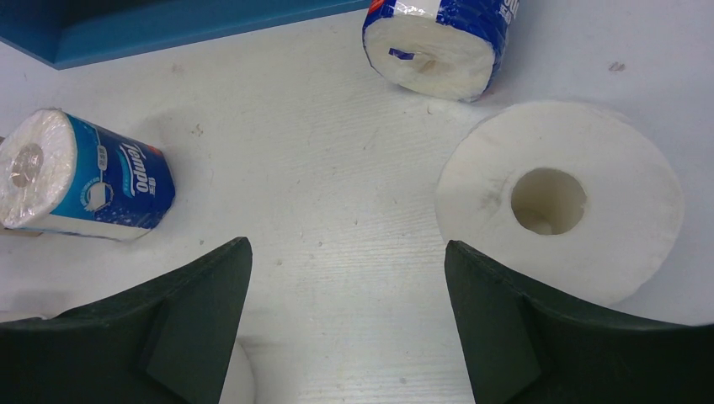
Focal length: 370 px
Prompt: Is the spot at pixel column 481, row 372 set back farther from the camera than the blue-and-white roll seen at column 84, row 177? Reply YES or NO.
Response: NO.

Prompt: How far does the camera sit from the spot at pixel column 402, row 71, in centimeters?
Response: 29.7 cm.

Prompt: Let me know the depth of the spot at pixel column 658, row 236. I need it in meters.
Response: 0.165 m.

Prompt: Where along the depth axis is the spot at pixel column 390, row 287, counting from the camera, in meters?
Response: 0.300 m.

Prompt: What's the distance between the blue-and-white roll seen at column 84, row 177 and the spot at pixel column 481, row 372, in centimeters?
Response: 34.1 cm.

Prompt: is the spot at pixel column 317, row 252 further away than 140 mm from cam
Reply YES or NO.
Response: YES.

